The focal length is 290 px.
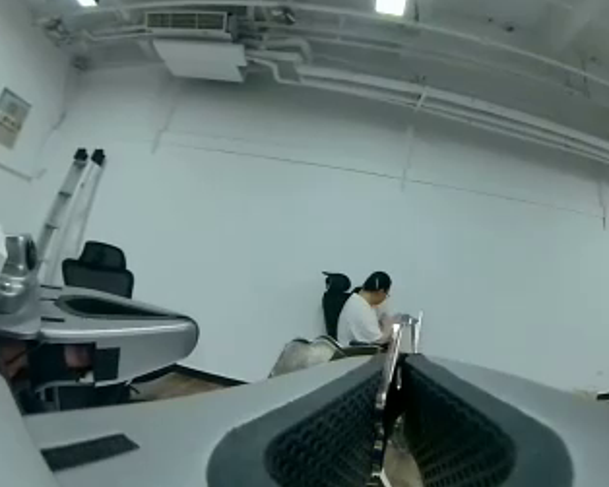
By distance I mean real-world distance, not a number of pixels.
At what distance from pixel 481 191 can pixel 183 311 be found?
9.768 feet

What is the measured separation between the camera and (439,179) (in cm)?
247.6

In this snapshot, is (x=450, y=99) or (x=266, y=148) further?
(x=266, y=148)

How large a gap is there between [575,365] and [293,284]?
9.539 feet

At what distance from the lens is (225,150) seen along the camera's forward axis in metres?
2.80

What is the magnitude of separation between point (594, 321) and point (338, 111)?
11.424ft

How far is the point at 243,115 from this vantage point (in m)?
2.82

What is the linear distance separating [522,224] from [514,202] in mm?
232

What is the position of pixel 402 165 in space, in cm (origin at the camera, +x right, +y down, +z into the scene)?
(88.4, -72.0, 254.1)

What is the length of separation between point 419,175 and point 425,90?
799mm

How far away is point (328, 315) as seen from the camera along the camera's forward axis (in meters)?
2.34

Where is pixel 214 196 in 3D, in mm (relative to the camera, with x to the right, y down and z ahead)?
(-835, -410, 2759)

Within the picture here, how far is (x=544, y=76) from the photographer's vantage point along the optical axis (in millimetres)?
1952

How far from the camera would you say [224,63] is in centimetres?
241.5

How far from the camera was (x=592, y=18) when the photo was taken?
1303 mm

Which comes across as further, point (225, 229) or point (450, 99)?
point (225, 229)

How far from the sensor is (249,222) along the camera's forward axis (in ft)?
8.80

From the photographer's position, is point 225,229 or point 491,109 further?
point 225,229

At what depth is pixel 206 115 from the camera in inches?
113.42

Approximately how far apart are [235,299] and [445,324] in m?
1.82

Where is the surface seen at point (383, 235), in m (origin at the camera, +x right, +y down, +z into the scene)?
(0.674, -0.060, 2.497)
